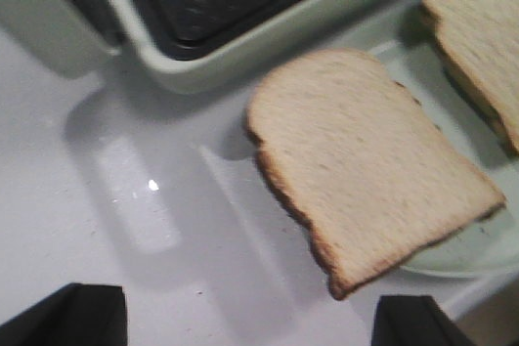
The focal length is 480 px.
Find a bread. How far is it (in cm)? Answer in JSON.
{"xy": [354, 156], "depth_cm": 26.8}
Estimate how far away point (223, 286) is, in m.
0.293
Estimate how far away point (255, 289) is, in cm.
28.9
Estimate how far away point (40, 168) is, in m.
0.346
